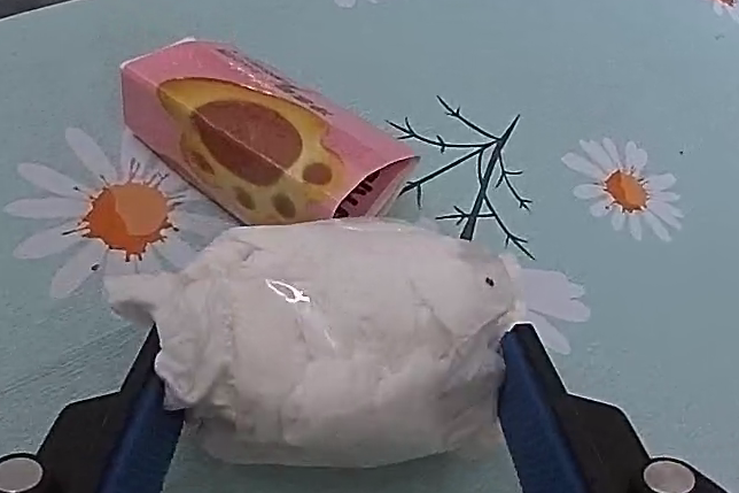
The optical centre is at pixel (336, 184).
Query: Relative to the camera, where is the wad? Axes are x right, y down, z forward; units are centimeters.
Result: (-0.1, 2.8, 11.0)
